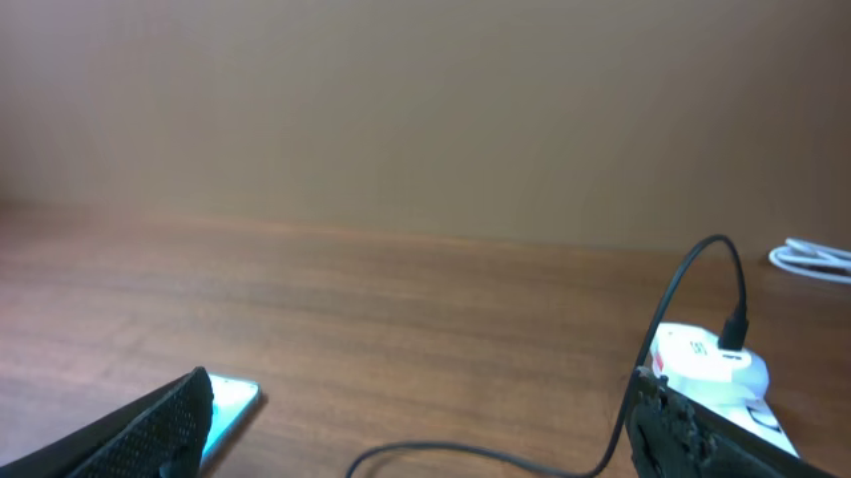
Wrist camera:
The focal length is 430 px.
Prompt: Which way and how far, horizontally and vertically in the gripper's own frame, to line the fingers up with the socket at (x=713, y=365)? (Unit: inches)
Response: 8 in to the right, 6 in down

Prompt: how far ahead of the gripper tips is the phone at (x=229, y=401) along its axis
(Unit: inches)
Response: approx. 7 in

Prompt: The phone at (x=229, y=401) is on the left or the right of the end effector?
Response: left

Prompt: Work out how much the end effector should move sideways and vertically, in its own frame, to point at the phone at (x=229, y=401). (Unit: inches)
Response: 6 in to the left, 8 in down

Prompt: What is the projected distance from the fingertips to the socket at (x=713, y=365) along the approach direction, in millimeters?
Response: approx. 173 mm

